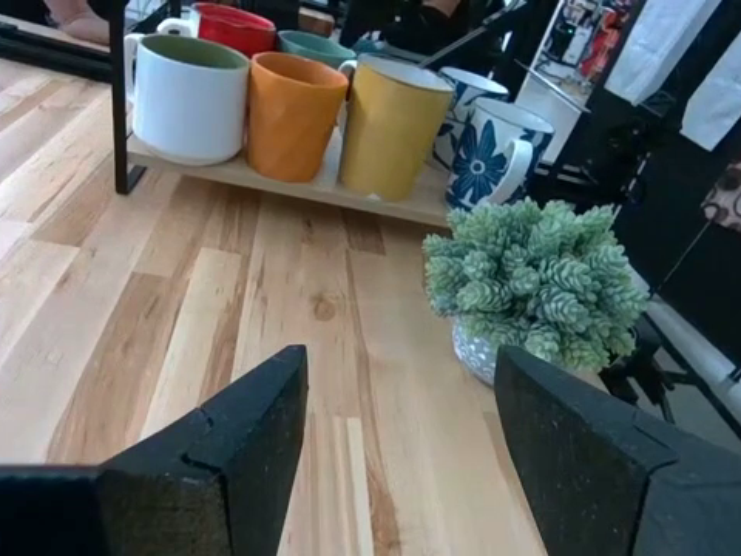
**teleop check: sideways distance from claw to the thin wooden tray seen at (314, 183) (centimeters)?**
6.0 centimeters left

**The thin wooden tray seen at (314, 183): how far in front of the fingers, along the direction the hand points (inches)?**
15.9 inches

